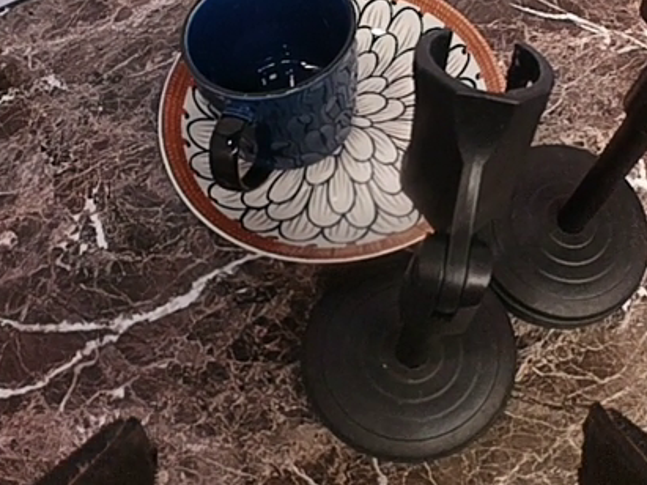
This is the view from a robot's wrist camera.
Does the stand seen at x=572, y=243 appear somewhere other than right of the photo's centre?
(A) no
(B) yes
A
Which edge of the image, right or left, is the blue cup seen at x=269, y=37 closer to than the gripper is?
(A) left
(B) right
A
